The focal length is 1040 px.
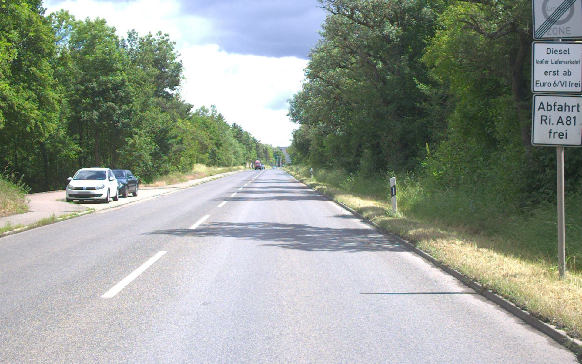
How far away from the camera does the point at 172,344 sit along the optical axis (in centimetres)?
865

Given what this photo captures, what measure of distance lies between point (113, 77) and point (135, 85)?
171 centimetres

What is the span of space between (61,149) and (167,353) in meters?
71.1

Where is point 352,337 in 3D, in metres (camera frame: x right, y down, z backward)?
(0.55, 1.38, -9.08)

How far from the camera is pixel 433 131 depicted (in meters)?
42.3

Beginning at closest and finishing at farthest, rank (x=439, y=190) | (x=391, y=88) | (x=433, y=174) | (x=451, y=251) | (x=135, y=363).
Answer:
(x=135, y=363) → (x=451, y=251) → (x=439, y=190) → (x=433, y=174) → (x=391, y=88)

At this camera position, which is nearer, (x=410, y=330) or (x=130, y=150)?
(x=410, y=330)

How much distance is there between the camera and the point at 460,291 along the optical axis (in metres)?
12.4

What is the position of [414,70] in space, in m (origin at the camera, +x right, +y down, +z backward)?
(5.04, -4.31, -41.78)

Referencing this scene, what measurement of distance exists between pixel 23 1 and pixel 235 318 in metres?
26.7

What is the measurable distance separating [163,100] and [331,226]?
175ft

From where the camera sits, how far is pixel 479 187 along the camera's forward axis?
89.4ft

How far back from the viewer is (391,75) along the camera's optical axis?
147ft

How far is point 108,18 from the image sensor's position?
7763 cm

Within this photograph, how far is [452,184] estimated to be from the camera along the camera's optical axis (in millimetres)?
34811

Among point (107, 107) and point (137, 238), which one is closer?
point (137, 238)

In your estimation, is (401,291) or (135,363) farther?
(401,291)

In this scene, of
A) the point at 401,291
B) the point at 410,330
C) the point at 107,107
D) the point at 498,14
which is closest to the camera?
the point at 410,330

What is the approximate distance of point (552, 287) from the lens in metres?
11.2

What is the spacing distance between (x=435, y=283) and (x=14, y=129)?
185 ft

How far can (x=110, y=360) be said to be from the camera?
799 centimetres

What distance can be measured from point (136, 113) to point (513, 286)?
217ft

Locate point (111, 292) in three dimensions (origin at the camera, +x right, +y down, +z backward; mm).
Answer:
(-2056, 1312, -12001)
